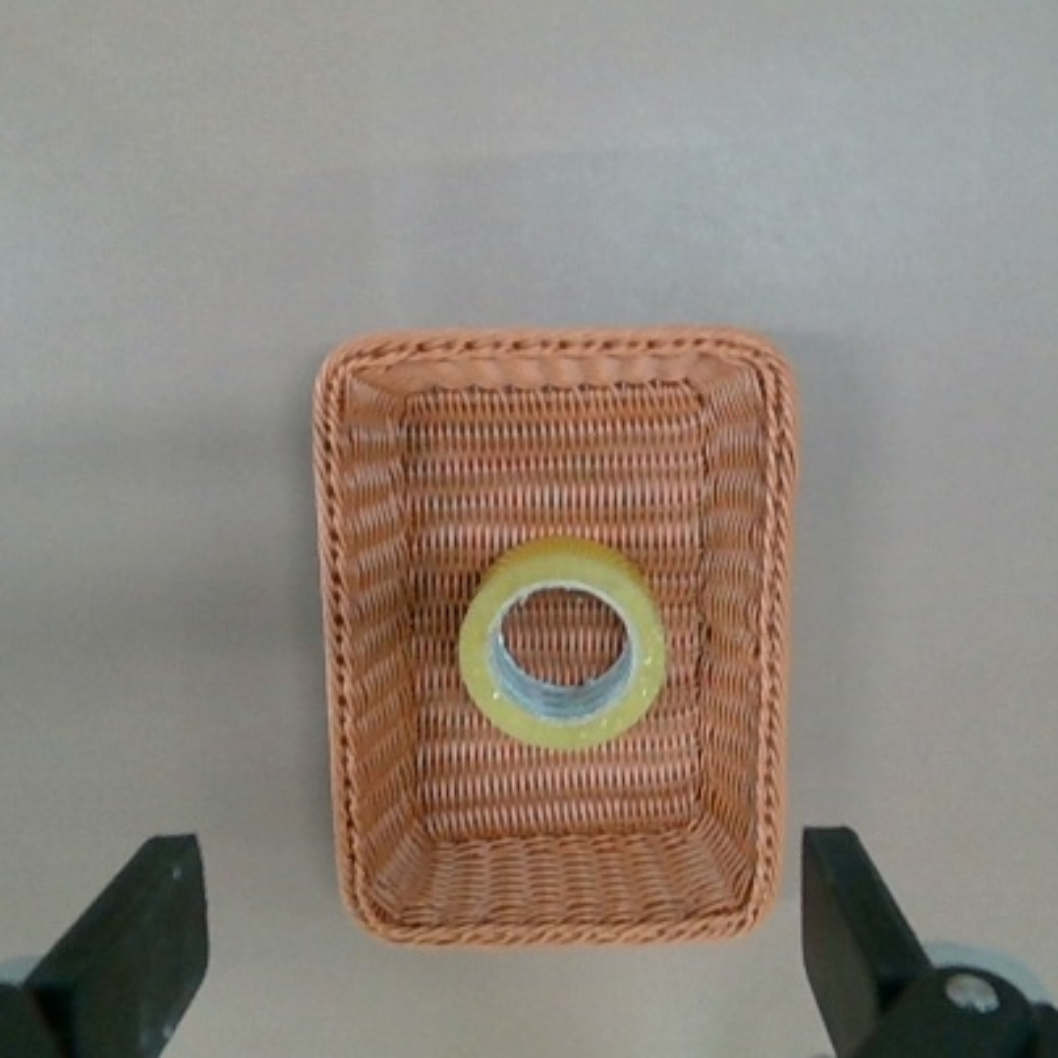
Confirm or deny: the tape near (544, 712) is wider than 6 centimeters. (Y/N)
Y

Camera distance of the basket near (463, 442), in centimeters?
57.6

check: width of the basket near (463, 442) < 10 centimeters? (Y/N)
N

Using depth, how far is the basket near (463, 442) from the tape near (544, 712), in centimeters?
15.8

